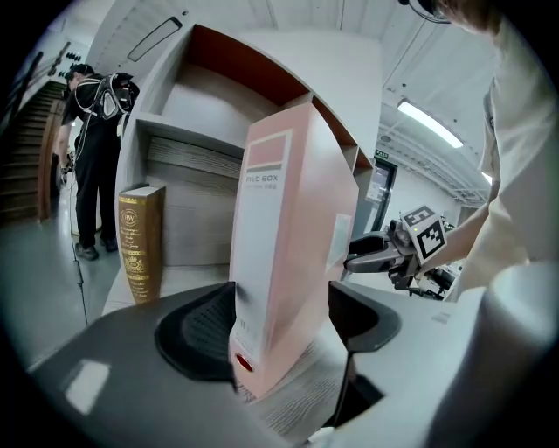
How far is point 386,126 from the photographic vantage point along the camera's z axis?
1.698 metres

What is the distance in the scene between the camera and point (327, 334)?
24.0cm

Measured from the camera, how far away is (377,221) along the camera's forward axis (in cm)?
321.5

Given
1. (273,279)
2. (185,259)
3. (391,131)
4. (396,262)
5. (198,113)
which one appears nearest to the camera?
(273,279)

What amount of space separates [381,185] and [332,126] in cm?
376.1

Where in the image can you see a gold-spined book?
(141, 241)

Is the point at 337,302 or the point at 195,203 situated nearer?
the point at 337,302

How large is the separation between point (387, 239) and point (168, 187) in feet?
1.651

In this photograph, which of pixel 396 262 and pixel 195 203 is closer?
pixel 396 262

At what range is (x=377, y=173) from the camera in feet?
9.898

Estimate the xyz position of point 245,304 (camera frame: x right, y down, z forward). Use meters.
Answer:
(-0.024, 0.059, 0.082)

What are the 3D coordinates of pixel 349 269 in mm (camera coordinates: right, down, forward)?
(118, 83, 205)

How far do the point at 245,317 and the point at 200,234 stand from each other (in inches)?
13.04

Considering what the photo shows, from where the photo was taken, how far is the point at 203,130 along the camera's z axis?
0.168m

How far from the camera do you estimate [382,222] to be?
10.453 feet

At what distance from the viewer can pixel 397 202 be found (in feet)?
9.795

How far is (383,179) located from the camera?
118.52 inches

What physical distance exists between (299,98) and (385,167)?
404.8 centimetres
